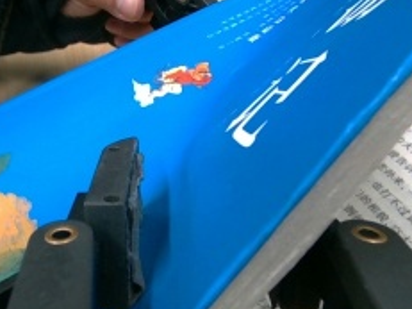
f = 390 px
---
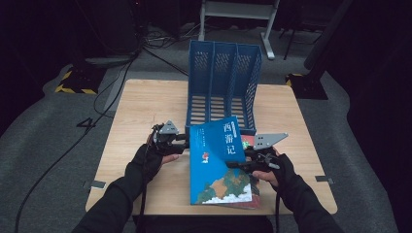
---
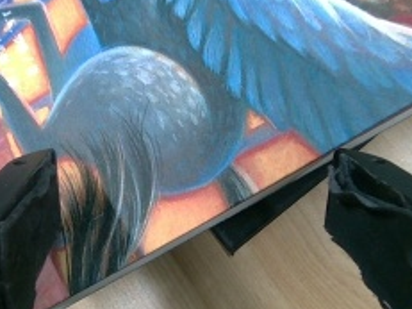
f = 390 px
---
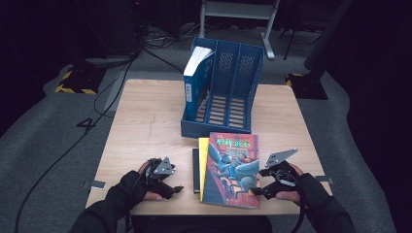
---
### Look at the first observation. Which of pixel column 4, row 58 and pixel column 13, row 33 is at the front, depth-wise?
Pixel column 13, row 33

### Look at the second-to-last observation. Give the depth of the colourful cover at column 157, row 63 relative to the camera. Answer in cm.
11.8cm

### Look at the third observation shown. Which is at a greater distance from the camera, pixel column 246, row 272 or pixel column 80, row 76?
Pixel column 246, row 272

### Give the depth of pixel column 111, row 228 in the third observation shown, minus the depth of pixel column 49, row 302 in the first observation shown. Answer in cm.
5.7cm

